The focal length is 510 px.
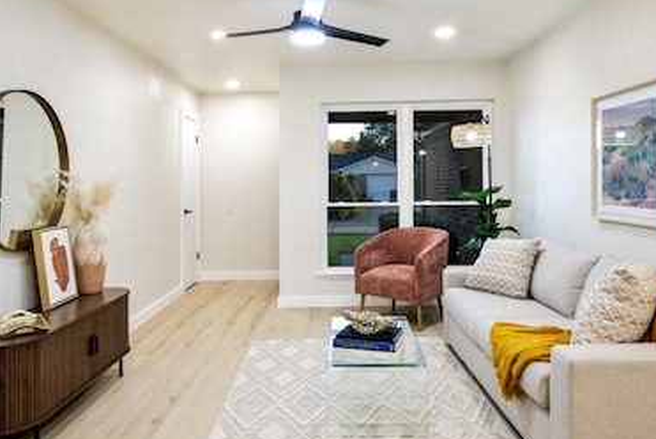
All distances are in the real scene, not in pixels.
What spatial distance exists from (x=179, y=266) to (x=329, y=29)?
3.82 metres

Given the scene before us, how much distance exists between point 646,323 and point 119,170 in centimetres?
389

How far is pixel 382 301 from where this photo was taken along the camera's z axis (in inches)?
215

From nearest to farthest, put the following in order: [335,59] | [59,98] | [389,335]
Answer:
[389,335], [59,98], [335,59]

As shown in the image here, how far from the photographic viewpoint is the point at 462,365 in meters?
3.64

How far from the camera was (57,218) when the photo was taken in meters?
3.39

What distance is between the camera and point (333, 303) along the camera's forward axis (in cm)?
542

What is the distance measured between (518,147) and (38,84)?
412 cm

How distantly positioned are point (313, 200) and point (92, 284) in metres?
2.44

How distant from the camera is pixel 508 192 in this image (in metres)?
5.20

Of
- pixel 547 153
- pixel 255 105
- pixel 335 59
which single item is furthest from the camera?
pixel 255 105

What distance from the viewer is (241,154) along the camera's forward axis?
22.5 feet

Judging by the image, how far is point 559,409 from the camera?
6.91 ft

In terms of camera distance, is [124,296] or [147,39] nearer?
[124,296]

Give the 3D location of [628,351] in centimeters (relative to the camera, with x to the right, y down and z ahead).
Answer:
(123, 53, 208)

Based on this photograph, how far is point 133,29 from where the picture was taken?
4.02 metres

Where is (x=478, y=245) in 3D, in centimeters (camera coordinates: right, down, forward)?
(140, 23, 471)

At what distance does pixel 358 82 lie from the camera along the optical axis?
525cm

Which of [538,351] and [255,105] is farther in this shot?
[255,105]

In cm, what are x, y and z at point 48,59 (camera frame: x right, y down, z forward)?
(-182, -105, 330)

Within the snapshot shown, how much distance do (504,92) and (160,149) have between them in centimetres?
363

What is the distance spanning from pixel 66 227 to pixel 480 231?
3390mm

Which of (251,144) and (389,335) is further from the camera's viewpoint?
(251,144)
